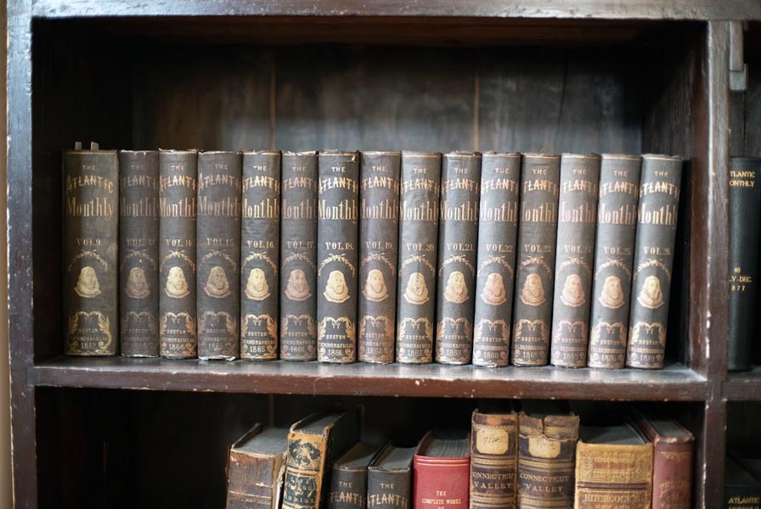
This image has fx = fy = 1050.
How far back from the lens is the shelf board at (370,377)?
1.18 m
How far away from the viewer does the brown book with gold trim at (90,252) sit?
1.23 m
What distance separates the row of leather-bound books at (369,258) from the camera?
1.22 m
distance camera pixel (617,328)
1.20 m
